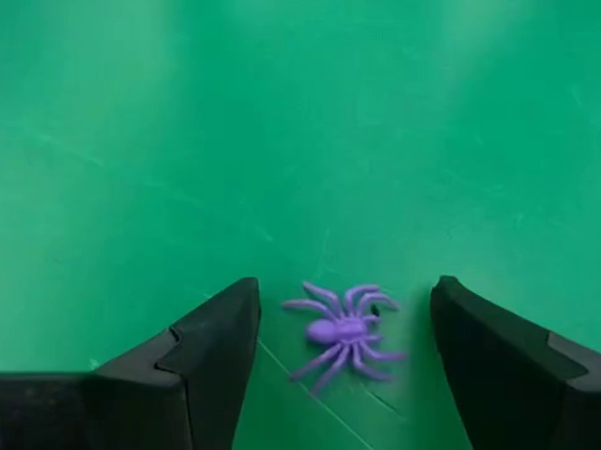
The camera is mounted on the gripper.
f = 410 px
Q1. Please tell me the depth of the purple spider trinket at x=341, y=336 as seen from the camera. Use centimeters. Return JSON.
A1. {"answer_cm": 10.6}

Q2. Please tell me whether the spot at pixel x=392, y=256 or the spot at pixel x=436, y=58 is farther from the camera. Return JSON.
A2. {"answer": "spot at pixel x=436, y=58"}

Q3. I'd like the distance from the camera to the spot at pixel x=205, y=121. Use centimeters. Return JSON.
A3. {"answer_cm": 12.8}

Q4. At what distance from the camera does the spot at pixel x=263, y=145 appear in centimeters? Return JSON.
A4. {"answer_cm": 12.6}

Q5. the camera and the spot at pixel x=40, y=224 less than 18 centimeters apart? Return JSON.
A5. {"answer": true}

